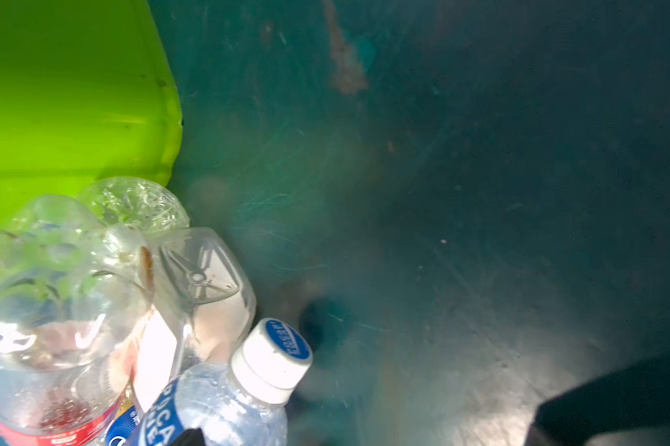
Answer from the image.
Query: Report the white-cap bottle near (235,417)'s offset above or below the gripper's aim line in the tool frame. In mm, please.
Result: 29 mm down
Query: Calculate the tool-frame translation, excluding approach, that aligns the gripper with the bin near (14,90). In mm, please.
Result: 151 mm left and 85 mm up
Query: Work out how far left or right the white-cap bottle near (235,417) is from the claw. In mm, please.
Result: 48 mm left
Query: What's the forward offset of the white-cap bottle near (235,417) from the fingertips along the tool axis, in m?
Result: About 0.031 m
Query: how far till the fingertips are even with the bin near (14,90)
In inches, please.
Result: About 4.0 in
